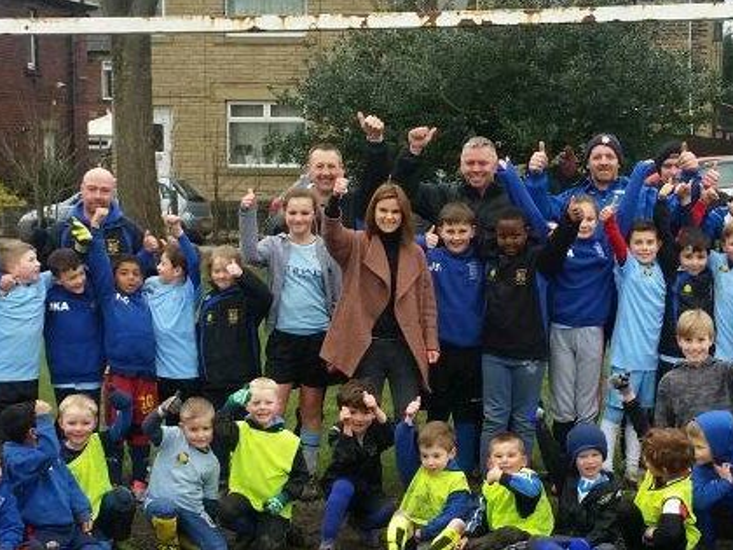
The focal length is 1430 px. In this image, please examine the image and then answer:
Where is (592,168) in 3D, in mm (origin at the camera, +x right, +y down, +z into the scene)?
(1276, -601, 8054)

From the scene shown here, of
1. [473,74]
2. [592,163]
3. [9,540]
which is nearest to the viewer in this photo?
[9,540]

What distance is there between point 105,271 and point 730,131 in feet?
121

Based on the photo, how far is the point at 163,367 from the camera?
807cm

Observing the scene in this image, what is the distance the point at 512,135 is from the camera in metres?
21.2

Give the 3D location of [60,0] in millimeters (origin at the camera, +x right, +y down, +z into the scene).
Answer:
(-8127, -7281, 38502)

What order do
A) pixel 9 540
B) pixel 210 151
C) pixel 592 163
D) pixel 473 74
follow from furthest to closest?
pixel 210 151
pixel 473 74
pixel 592 163
pixel 9 540

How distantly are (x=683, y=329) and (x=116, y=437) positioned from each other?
9.68 feet

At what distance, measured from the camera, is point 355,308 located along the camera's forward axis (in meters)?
7.56

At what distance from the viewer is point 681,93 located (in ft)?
70.9

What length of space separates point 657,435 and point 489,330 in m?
1.23

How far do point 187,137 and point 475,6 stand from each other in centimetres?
815

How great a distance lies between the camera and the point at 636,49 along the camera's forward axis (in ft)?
69.7

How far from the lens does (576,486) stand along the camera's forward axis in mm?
6936

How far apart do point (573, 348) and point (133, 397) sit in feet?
8.06

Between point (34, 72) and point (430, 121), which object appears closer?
point (430, 121)

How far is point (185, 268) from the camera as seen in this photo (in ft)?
26.9

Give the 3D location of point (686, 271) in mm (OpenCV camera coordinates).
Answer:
(1766, -19, 7846)

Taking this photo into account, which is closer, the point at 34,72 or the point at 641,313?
the point at 641,313

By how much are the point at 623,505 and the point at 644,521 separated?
0.12 m

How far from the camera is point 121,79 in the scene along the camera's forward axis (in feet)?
63.3

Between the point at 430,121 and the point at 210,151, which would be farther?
the point at 210,151

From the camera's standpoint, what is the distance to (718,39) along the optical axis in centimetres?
4825
